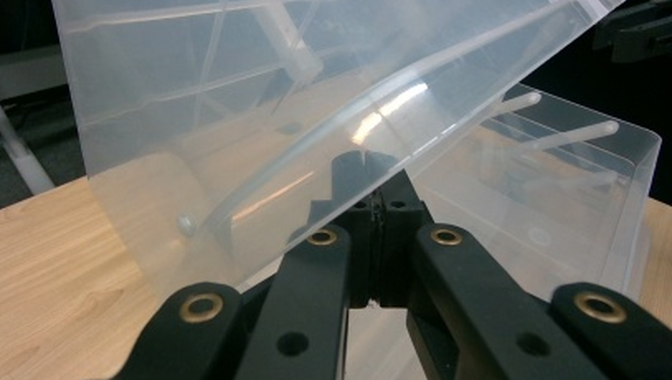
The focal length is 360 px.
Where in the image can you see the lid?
(260, 95)

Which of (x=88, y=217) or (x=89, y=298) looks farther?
(x=88, y=217)

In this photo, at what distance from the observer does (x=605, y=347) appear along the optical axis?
0.165 feet

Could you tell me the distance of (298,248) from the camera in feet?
0.25

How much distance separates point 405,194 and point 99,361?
0.30m

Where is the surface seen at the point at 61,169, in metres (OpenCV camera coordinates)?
(-1.069, -0.081, 1.389)

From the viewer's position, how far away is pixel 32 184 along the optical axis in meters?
1.27

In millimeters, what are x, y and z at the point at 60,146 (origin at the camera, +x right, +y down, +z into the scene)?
(-1154, -184, 1489)

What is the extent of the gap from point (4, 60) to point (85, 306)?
148.6 cm

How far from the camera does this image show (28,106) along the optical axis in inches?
66.06

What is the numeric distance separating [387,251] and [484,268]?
0.99 inches

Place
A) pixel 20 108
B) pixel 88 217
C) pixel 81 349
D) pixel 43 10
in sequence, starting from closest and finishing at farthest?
1. pixel 81 349
2. pixel 88 217
3. pixel 43 10
4. pixel 20 108

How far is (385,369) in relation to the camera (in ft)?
0.93

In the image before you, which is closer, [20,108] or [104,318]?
[104,318]

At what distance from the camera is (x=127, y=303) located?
1.014 ft

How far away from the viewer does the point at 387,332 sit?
308 millimetres

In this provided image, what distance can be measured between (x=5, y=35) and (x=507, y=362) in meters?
1.97

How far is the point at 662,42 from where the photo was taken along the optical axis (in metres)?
0.25
